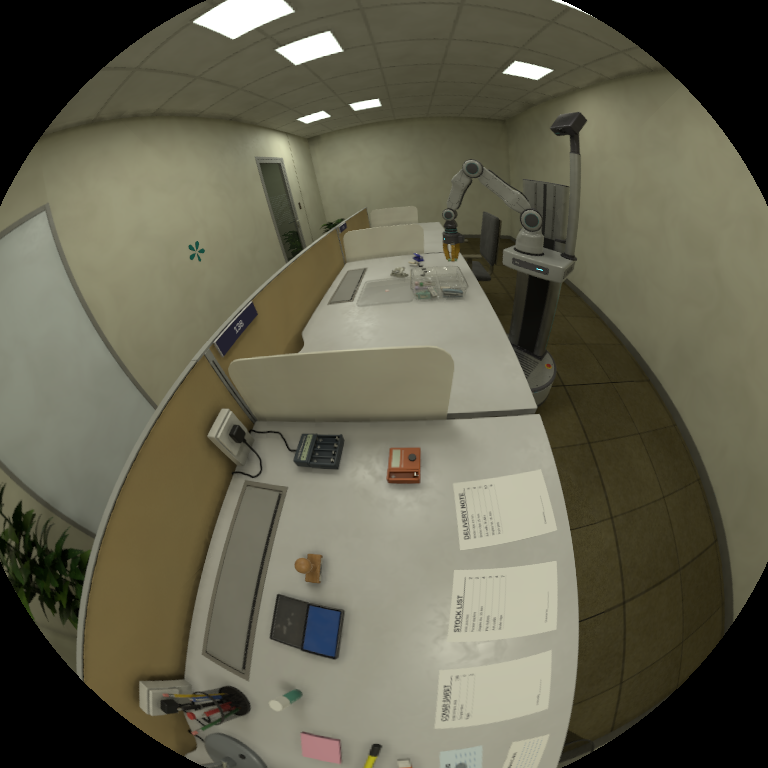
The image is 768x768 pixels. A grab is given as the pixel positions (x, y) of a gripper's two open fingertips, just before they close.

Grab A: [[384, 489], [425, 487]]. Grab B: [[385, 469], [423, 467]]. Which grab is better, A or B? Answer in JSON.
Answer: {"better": "B", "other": "slips"}

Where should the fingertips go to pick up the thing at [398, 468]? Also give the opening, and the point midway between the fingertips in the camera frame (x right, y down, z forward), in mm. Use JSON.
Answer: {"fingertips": [[384, 467], [424, 466]], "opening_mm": 88, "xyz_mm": [45, 185, 545]}

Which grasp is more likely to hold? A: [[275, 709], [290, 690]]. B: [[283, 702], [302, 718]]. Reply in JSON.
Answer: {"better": "A", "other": "finger_hits_object"}

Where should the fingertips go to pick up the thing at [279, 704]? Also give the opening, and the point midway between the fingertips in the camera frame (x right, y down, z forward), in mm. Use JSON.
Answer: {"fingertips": [[275, 692], [293, 709]], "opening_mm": 45, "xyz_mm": [-170, 541, 155]}

